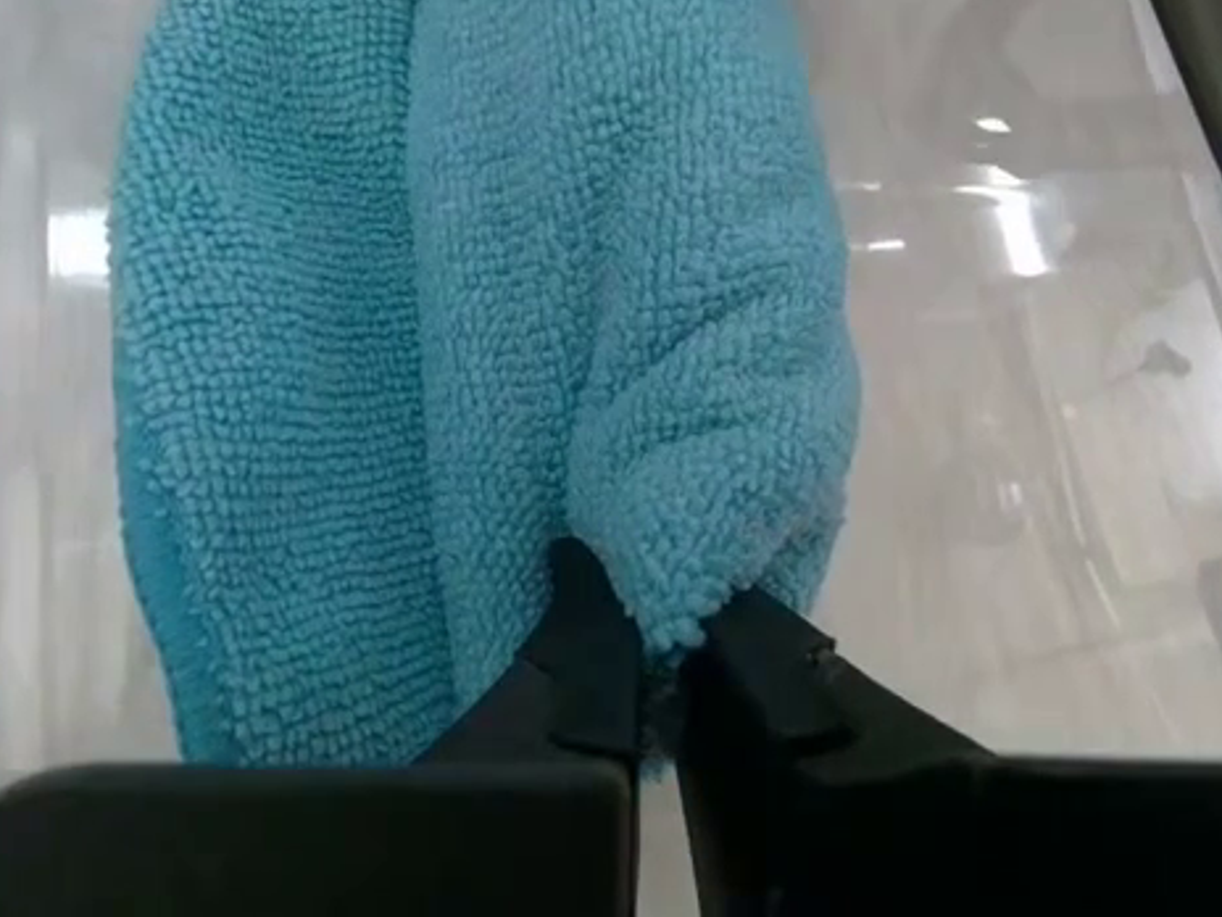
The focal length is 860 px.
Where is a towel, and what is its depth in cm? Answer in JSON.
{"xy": [483, 349], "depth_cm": 11.8}
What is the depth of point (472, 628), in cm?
11.3
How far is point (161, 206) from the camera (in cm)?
11.9
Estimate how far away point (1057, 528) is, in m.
0.15
